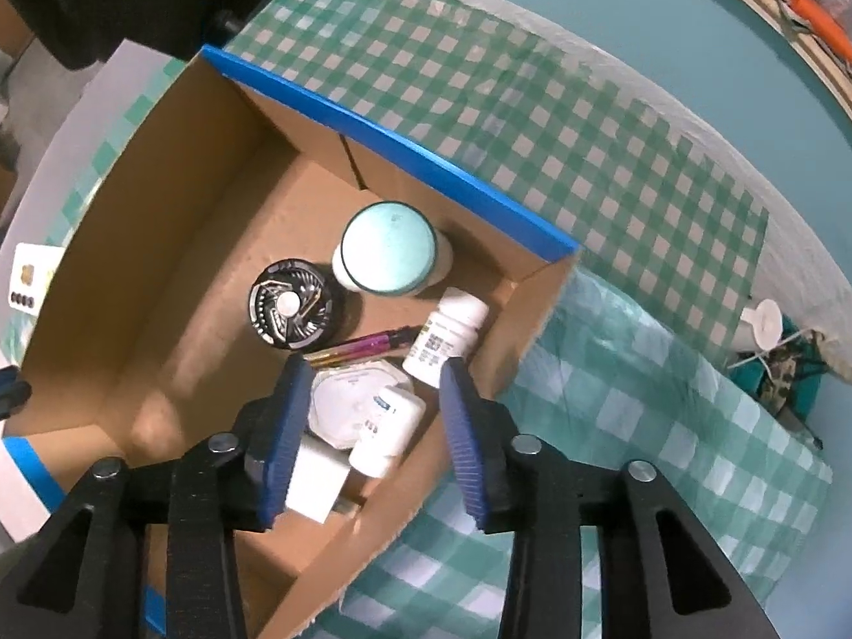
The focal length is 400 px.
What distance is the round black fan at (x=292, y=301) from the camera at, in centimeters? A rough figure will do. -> 24 centimeters
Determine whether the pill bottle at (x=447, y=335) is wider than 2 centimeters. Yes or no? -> Yes
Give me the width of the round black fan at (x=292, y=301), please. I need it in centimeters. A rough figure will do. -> 6 centimeters
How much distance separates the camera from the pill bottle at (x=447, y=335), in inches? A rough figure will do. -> 9 inches
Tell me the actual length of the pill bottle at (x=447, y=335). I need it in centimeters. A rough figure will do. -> 6 centimeters
